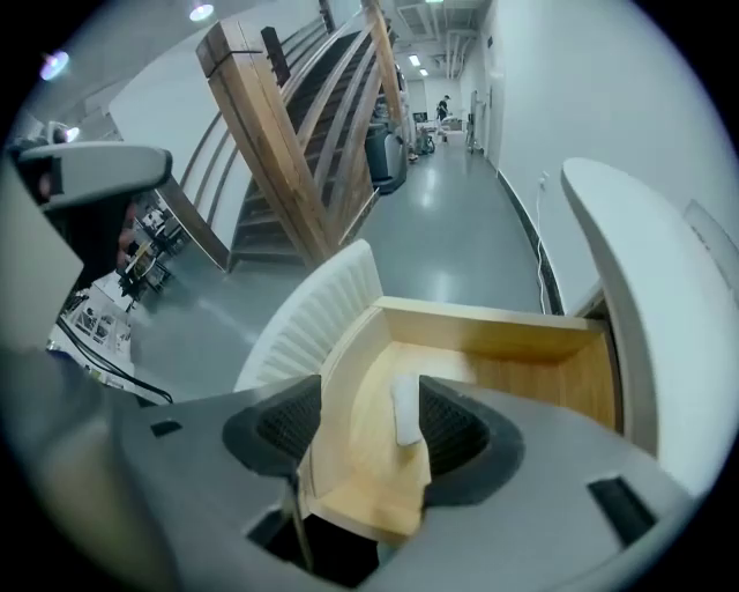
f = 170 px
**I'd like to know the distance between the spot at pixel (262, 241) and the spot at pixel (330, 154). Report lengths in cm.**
102.0

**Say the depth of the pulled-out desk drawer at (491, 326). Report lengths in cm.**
15.9

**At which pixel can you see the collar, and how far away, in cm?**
Not in frame

